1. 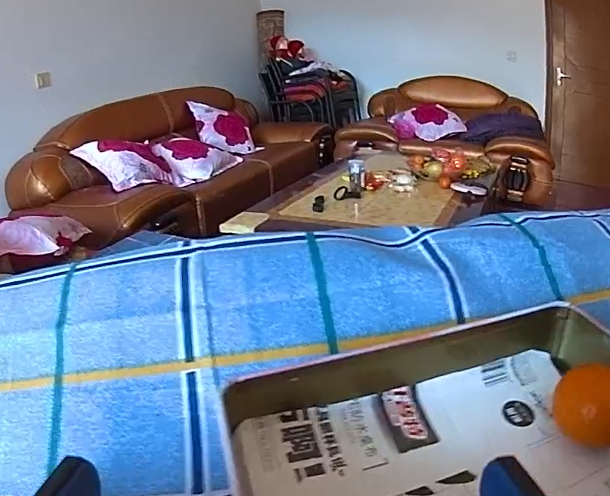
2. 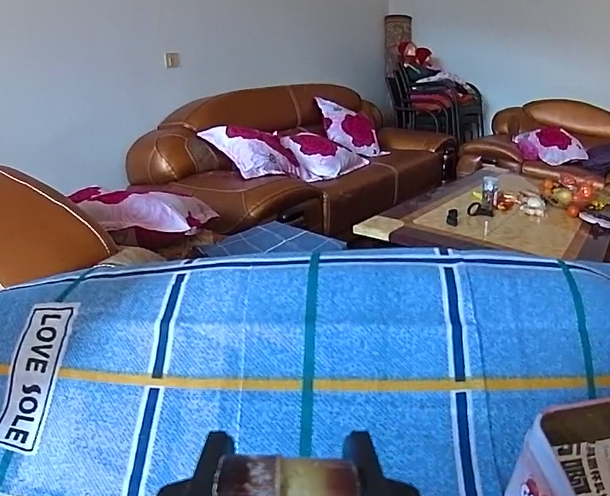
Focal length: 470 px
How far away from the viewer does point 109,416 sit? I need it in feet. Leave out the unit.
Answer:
0.7
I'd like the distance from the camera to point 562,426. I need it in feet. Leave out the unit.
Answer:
0.6
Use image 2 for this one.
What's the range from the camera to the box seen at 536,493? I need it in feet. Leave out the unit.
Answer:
0.5
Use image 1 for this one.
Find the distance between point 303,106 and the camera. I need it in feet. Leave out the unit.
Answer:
12.5
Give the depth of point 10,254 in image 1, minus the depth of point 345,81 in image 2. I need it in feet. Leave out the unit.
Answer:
-8.5
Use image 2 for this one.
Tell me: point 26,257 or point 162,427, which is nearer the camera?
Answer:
point 162,427
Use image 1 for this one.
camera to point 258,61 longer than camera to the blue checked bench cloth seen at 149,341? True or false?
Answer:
True
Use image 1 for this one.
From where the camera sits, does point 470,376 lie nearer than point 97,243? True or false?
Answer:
True
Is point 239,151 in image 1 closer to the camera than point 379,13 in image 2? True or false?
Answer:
True
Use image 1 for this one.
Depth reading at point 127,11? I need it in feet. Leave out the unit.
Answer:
8.9
